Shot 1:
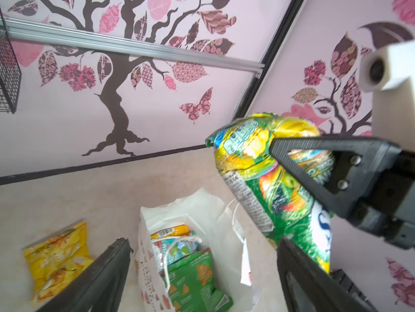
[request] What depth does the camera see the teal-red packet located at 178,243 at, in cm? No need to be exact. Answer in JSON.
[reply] {"answer_cm": 47}
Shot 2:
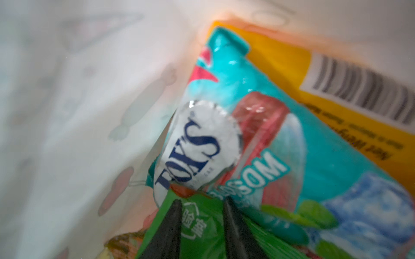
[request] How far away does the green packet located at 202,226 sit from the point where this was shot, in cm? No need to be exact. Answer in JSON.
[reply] {"answer_cm": 8}
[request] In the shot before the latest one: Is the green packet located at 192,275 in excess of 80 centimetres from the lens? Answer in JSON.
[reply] {"answer": false}
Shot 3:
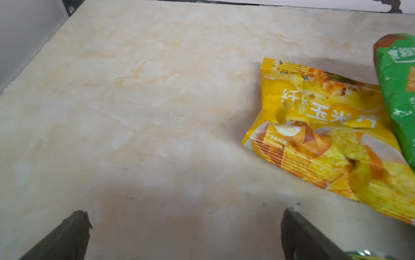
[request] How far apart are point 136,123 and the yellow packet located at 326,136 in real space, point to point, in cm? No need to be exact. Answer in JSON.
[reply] {"answer_cm": 17}
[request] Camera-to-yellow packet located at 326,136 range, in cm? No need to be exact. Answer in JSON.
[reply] {"answer_cm": 17}
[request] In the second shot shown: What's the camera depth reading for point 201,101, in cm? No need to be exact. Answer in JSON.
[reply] {"answer_cm": 6}
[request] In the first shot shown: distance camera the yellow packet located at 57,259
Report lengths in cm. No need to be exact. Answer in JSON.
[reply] {"answer_cm": 42}
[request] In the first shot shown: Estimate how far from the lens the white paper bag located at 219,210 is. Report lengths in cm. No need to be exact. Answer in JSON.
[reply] {"answer_cm": 41}
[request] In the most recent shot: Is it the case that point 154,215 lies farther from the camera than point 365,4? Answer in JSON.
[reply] {"answer": false}
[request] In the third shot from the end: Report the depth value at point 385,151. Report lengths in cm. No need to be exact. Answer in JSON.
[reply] {"answer_cm": 14}
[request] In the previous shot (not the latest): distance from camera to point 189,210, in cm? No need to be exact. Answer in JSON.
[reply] {"answer_cm": 8}
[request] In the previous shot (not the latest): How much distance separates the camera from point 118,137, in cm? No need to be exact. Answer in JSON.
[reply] {"answer_cm": 6}
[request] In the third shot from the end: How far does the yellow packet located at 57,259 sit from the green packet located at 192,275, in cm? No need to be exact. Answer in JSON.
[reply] {"answer_cm": 33}
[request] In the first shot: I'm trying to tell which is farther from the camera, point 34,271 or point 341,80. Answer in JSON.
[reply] {"answer": "point 341,80"}
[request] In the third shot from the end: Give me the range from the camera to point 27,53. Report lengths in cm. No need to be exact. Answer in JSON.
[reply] {"answer_cm": 39}
